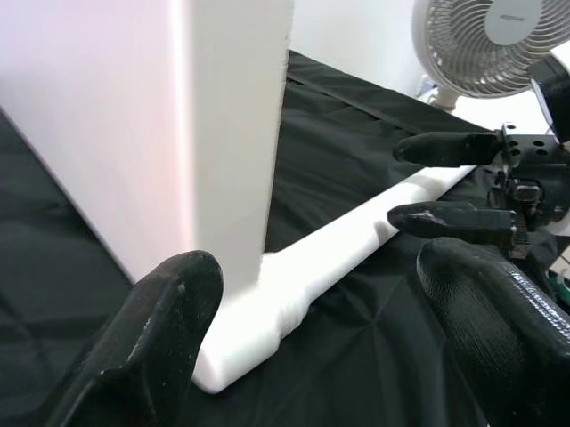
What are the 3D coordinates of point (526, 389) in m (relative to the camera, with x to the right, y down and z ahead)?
(0.040, 0.030, 0.061)

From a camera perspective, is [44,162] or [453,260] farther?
[44,162]

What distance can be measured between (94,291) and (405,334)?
0.631 feet

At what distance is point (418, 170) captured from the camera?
1.236ft

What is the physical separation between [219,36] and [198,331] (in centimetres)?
7.8

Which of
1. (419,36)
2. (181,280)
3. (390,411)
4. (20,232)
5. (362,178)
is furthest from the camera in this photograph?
(419,36)

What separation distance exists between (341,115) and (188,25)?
1.302ft

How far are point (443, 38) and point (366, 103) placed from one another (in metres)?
0.20

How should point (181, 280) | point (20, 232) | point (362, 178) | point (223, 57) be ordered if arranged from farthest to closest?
point (362, 178) → point (20, 232) → point (223, 57) → point (181, 280)

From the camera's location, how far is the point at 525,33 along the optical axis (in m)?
0.53

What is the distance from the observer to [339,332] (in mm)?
218

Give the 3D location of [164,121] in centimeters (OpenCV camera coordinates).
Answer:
(-4.0, -3.0, 11.5)

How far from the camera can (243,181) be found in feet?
0.45

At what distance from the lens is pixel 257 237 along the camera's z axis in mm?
159

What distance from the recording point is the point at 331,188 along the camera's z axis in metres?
0.33

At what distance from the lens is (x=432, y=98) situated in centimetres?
73.2

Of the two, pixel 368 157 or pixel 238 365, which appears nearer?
pixel 238 365

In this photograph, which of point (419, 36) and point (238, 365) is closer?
point (238, 365)

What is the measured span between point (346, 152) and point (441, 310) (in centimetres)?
31.6

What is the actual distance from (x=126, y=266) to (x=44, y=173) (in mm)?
146

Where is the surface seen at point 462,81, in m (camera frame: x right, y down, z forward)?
(0.295, -0.226, 0.613)

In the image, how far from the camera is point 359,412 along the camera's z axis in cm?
18.6

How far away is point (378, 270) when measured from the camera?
0.26 metres
